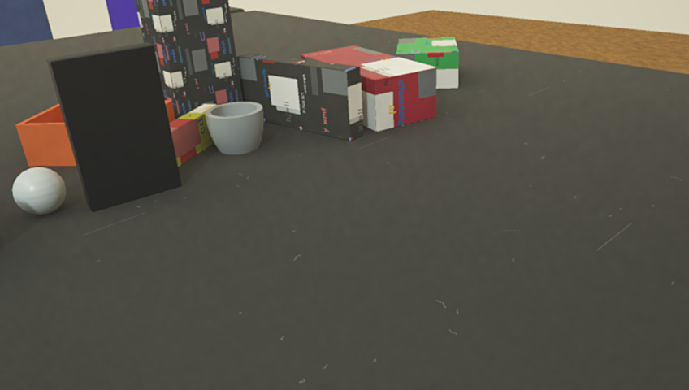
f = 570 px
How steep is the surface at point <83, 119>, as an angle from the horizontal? roughly 90 degrees
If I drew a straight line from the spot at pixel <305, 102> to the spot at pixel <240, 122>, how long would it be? roughly 8 centimeters
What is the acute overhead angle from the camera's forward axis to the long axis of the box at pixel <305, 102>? roughly 48 degrees
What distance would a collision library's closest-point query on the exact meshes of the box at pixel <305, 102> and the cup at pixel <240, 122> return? roughly 4 centimeters
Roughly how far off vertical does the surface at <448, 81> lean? roughly 0 degrees
